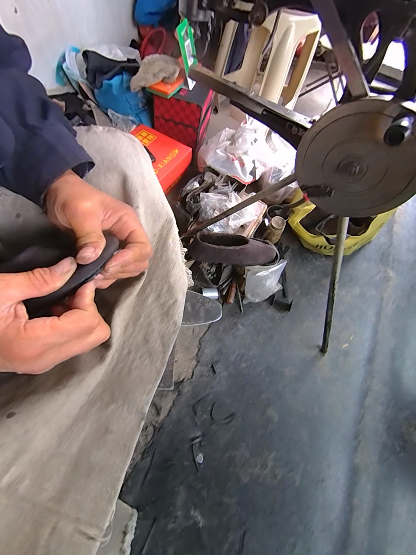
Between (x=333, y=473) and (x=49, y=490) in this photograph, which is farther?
(x=333, y=473)

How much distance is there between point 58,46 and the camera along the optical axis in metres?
0.62

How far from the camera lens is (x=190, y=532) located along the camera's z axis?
0.49 m

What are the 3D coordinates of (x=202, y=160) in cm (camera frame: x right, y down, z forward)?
(-2.1, -40.3, 75.7)

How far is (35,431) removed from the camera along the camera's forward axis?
0.625 ft

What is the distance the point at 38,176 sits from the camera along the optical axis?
0.703 ft

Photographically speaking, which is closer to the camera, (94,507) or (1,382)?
(94,507)

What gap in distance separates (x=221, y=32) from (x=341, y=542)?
4.426 ft

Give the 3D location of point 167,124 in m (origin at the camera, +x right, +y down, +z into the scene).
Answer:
(-0.136, -0.509, 0.720)

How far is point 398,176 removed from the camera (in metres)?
0.31

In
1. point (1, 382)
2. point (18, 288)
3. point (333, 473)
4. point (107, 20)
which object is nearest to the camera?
point (18, 288)

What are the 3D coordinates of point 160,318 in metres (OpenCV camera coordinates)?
(-0.058, 0.048, 0.283)

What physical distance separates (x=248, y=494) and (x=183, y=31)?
3.604 feet

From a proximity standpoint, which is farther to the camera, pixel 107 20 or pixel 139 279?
pixel 107 20

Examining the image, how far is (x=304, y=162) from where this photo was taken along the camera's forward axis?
0.36m

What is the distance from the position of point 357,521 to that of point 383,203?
2.014 feet

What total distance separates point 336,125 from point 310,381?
564 mm

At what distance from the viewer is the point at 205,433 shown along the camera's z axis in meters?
0.55

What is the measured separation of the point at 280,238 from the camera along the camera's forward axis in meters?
0.76

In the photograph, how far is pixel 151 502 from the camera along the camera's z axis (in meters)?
0.49

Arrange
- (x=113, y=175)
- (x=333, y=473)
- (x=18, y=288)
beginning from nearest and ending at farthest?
(x=18, y=288), (x=113, y=175), (x=333, y=473)

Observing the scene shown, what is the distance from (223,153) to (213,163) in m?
0.04

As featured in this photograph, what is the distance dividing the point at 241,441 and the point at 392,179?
1.906 feet
